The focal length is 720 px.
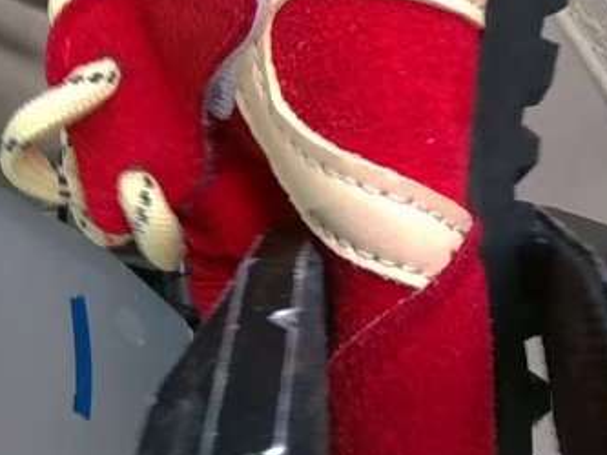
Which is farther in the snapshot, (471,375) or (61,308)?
(61,308)

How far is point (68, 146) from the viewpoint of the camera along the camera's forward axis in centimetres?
10.6

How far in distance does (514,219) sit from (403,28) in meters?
0.027

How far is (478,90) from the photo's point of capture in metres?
0.088

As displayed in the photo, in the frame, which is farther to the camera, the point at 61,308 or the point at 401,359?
the point at 61,308

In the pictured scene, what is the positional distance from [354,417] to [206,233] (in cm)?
3.1

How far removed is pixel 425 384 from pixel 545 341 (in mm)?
16

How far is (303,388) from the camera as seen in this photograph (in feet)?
0.229

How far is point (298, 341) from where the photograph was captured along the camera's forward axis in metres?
0.072

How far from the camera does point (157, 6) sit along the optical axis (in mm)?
93

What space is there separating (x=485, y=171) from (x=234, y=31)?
0.116 feet

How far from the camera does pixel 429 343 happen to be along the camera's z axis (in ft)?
0.288

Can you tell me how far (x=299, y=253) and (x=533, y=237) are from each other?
1.12 inches

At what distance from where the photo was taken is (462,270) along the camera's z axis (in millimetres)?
88

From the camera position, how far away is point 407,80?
0.280 feet

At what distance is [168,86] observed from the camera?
0.314 ft

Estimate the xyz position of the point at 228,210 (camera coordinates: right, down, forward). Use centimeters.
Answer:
(-1.0, -0.2, 9.8)

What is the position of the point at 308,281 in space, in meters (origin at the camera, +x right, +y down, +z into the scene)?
(0.001, 0.006, 0.080)

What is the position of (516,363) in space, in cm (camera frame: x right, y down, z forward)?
(2.7, 1.7, 9.0)

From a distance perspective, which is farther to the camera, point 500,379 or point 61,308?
point 61,308
